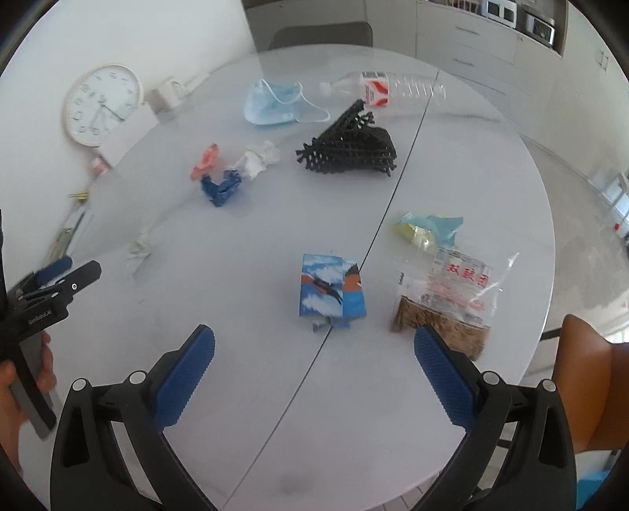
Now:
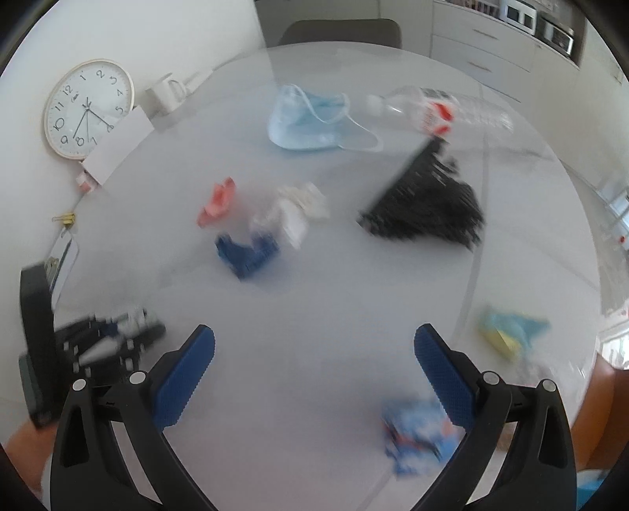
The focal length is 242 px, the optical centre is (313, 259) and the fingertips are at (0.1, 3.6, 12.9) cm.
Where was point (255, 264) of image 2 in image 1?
[225, 190]
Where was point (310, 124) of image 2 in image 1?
[277, 107]
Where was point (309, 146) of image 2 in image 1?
[275, 122]
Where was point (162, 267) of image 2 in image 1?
[161, 210]
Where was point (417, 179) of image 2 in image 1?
[341, 128]
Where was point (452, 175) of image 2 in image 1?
[368, 123]
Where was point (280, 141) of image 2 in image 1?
[253, 120]
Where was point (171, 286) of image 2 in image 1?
[166, 221]
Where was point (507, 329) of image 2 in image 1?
[420, 224]
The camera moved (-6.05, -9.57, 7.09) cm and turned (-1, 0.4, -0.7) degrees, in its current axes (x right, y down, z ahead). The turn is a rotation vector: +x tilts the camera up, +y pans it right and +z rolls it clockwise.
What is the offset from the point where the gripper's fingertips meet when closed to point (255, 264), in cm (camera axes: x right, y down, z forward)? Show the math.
Same point in image 1: (225, 190)
Lens distortion: too large to triangulate
Estimated depth: about 20.2 cm
Right of the camera: about -5.0 cm
Down from the camera: about 0.4 cm
From the fingertips = (right, down, depth) - fingertips = (-5.0, 0.4, 20.2) - (0.1, 3.6, 12.9) = (-5.1, -3.2, 7.3) cm
Would the fingertips close on that exact spot? no
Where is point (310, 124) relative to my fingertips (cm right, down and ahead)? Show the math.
Same point in image 1: (277, 107)
Lens distortion: too large to triangulate
Estimated depth: about 27.2 cm
Right of the camera: about -0.5 cm
Down from the camera: about -17.2 cm
From the fingertips = (right, down, depth) - fingertips = (-0.5, -17.2, 27.2) - (0.1, 3.6, 12.9) = (-0.6, -20.8, 14.3) cm
Would the fingertips close on that exact spot? no
